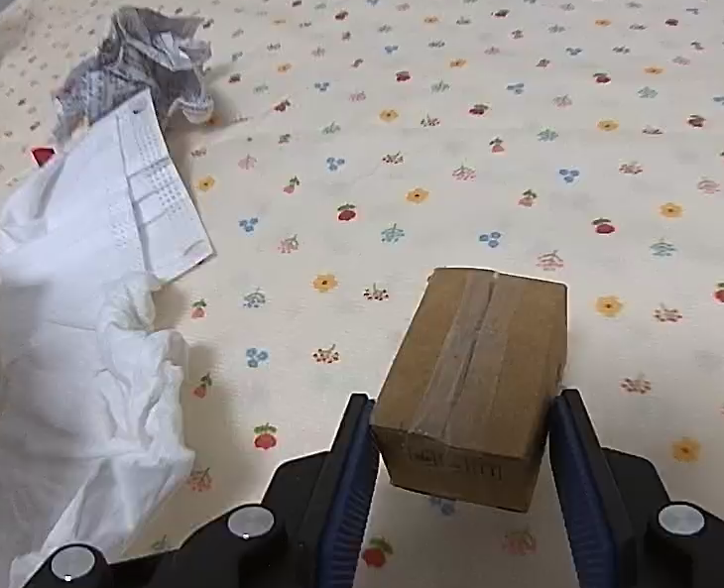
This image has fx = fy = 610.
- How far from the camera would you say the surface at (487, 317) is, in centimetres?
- 12.6 cm, roughly.
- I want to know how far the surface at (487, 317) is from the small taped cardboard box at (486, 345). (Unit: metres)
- I'd say 0.007 m.
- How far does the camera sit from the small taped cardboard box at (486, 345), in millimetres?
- Depth: 121 mm.
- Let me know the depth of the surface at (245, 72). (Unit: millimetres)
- It's 295 mm away.
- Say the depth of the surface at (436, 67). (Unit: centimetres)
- Its depth is about 26.4 cm.
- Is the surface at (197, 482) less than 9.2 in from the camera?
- yes
